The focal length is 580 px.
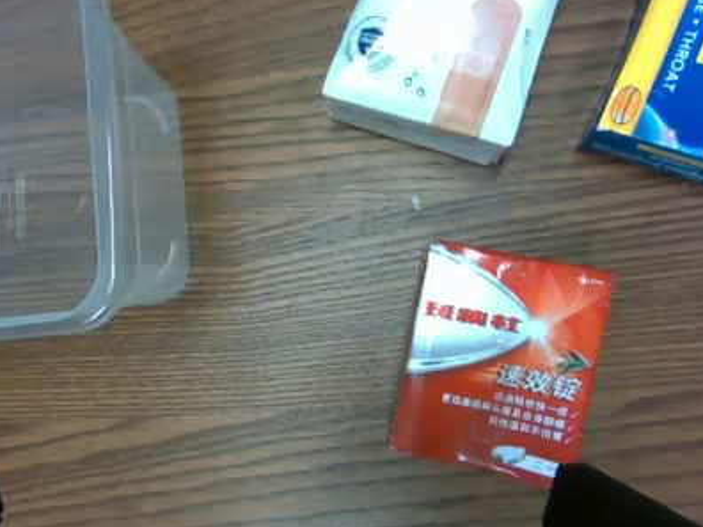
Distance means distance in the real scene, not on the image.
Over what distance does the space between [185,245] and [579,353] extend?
0.177 m

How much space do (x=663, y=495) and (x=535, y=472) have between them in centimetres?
6.1

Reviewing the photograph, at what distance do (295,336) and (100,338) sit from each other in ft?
0.338

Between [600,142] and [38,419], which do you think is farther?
[38,419]

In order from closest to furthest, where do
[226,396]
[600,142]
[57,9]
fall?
[57,9] → [600,142] → [226,396]

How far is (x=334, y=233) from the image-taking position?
27.4cm

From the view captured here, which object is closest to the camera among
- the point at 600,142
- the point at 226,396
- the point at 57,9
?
the point at 57,9

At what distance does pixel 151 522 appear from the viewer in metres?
0.274

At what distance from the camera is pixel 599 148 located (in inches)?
9.97

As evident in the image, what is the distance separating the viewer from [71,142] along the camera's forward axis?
28.8 centimetres

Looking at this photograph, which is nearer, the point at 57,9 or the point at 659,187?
the point at 57,9

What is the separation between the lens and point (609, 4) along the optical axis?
10.61 inches

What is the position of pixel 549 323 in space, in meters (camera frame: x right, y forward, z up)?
(0.075, 0.235, -0.024)

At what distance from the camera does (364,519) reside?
0.266 metres

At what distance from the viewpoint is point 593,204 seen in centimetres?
26.5

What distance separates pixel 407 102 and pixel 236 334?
131 mm

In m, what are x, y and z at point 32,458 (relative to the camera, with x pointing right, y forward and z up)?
(-0.169, 0.281, -0.104)

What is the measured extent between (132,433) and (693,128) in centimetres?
27.5

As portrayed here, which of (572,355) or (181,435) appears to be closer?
(572,355)

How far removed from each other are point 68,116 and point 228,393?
0.168 meters

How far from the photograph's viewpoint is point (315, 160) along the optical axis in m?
0.277

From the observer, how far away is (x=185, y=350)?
0.909ft

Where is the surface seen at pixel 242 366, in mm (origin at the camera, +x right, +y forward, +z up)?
(-54, 274, -50)
